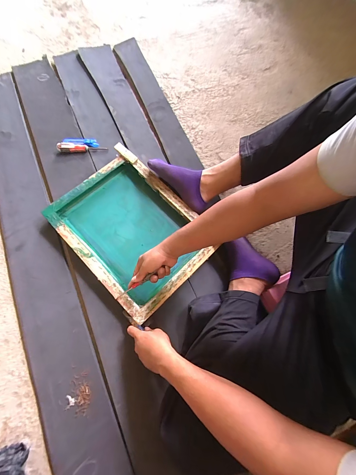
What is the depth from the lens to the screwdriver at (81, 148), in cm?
78.3
